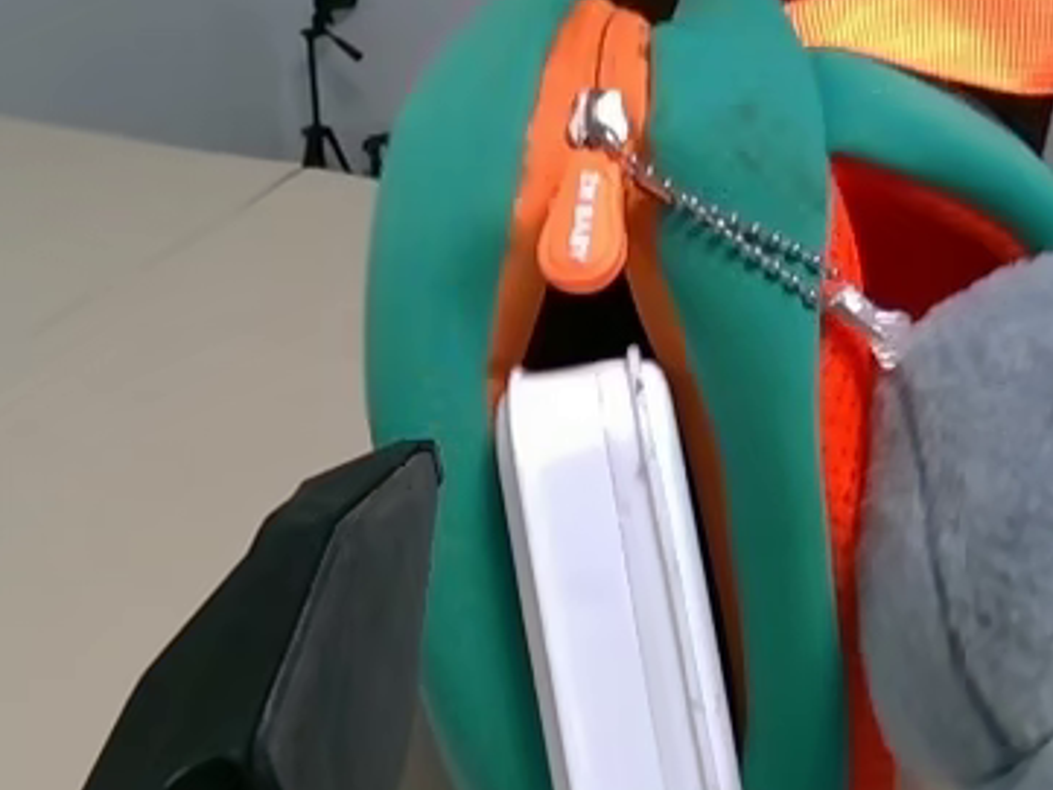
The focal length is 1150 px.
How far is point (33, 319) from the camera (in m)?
0.570
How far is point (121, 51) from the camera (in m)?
2.016
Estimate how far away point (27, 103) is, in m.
1.821
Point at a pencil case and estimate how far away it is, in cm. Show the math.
Location: (622, 613)
Endpoints: (526, 636), (707, 606)
Span in the image = sqrt((707 - 526)**2 + (636 - 606)**2) = 183 px
Physical span ~ 3.0 cm
Depth = focal length * physical span / span in the image = 1150 * 3.0 / 183 = 18.9 cm
